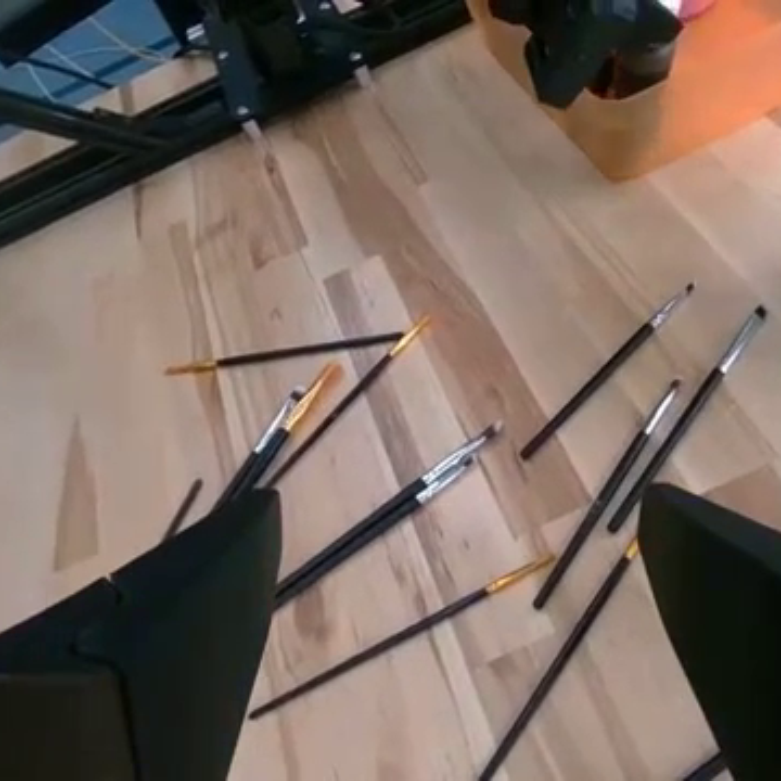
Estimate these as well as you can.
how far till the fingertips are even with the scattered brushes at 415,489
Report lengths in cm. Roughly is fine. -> 24
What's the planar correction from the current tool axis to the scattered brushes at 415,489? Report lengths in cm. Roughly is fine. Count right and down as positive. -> (-1, 13)
